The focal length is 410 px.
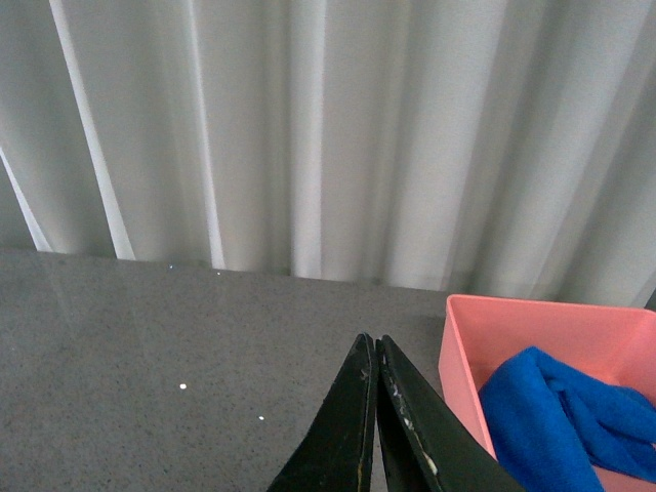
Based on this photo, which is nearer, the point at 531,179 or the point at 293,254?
the point at 531,179

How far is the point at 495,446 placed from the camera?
1.307 ft

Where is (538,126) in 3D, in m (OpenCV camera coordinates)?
(0.268, -0.159, 0.517)

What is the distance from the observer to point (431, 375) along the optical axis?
1.621ft

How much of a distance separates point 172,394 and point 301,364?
152 mm

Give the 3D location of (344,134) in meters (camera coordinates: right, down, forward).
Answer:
(0.022, -0.153, 0.536)

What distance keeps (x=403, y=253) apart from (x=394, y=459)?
0.56 m

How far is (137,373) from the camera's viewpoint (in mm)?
482

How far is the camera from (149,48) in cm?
52.2

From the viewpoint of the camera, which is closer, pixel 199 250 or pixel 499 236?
pixel 499 236

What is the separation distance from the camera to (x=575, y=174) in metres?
0.51

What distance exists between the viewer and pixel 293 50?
500 millimetres

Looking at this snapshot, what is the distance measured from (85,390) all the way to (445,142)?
52.7cm

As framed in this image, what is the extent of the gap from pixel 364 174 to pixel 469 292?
0.917ft

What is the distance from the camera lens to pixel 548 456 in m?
0.34

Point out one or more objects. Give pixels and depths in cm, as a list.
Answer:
- blue towel (563, 414): 35.2 cm
- bin (461, 349): 40.6 cm

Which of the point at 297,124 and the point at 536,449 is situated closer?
the point at 536,449

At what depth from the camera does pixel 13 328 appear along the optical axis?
540 mm
